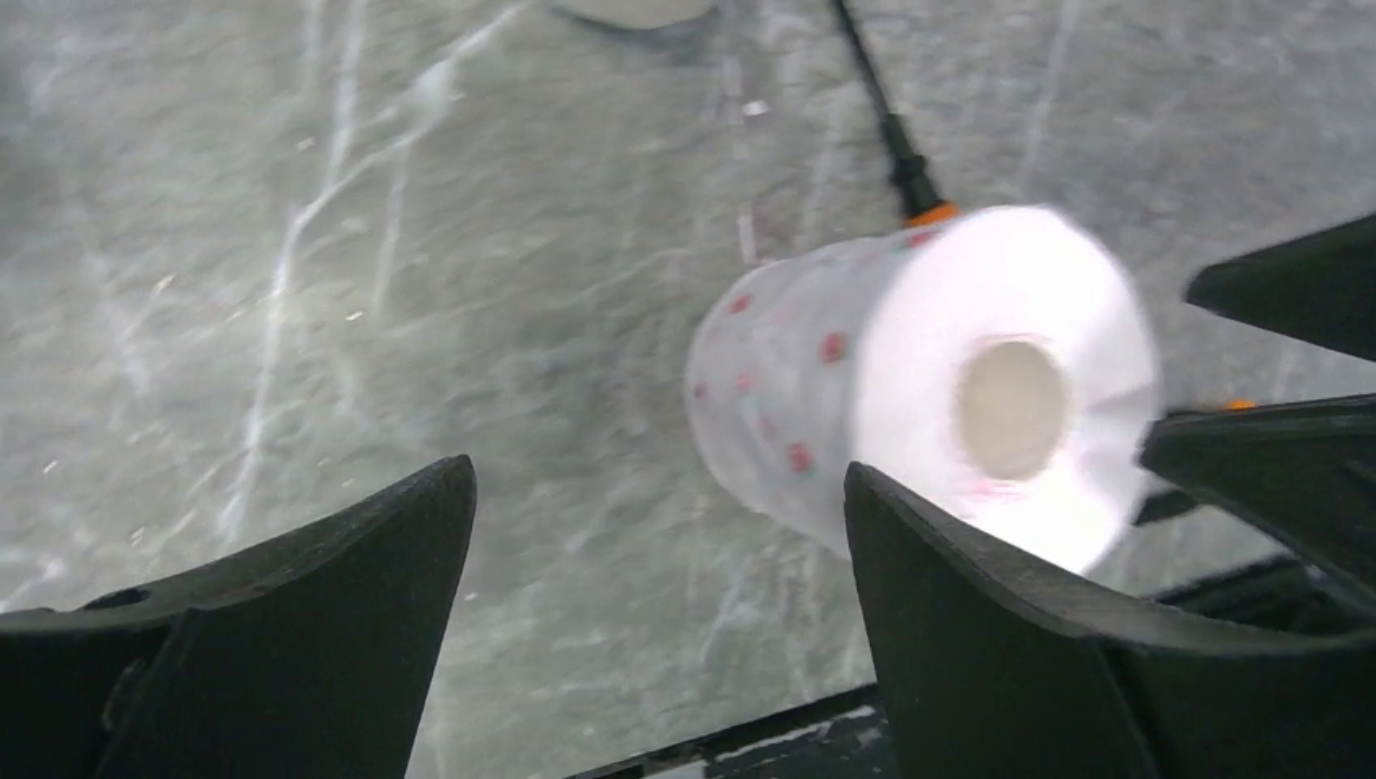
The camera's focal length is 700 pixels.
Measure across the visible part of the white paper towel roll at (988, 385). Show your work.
Physical size: about 15.4 cm
Opposite edges: (688, 364), (1159, 397)
Size in pixels = sqrt((1159 - 688)^2 + (397 - 364)^2) = 472 px
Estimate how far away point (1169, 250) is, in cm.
36.6
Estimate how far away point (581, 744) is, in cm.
27.5
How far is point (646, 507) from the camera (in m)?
0.28
